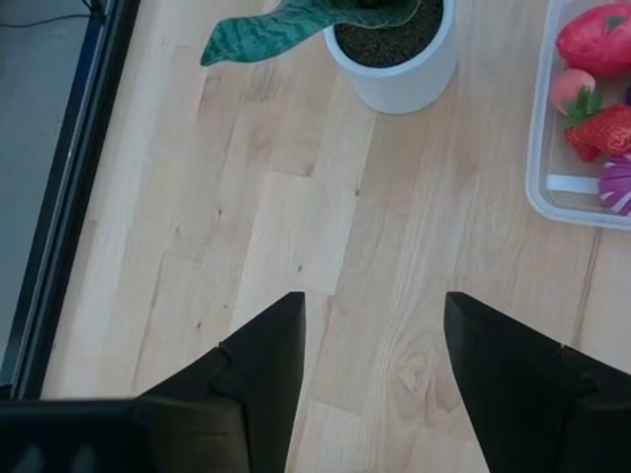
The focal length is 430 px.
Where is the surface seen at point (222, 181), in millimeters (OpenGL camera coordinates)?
(-91, 54, -426)

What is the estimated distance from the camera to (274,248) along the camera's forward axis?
15.71 inches

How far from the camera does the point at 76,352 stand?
1.535 feet

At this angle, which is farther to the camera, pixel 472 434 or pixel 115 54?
pixel 115 54

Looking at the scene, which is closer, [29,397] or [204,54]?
[204,54]

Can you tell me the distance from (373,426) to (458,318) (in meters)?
0.292

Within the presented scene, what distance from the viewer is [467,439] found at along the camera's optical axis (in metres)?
0.323

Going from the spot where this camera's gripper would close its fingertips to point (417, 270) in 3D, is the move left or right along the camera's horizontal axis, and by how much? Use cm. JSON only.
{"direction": "right", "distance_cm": 6.9}

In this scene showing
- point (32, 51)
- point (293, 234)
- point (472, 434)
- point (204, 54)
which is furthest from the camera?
point (32, 51)

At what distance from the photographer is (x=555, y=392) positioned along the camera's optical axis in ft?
0.195

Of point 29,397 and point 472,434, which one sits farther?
point 29,397

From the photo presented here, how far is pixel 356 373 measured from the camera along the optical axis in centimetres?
35.9

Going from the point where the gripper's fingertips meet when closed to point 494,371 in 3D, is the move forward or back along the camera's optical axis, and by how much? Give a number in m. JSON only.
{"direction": "back", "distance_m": 0.031}

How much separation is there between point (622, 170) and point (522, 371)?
0.274m

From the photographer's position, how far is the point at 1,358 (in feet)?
5.653

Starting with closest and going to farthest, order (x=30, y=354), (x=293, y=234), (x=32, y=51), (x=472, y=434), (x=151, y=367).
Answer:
(x=472, y=434), (x=293, y=234), (x=151, y=367), (x=30, y=354), (x=32, y=51)

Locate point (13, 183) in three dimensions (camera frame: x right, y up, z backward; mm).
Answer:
(-1232, 218, -1802)

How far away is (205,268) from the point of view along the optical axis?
16.62 inches

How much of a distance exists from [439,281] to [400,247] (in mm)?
43

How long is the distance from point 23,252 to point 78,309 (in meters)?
1.562

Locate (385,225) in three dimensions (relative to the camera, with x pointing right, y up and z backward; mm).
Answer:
(61, 10, -364)

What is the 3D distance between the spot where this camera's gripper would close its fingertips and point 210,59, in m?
0.138

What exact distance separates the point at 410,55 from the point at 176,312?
317 mm

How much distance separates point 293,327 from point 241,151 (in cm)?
35.7

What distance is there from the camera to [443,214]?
0.348m

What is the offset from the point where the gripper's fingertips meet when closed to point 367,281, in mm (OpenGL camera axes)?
(29, -19, -256)

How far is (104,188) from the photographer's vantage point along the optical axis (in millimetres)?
478
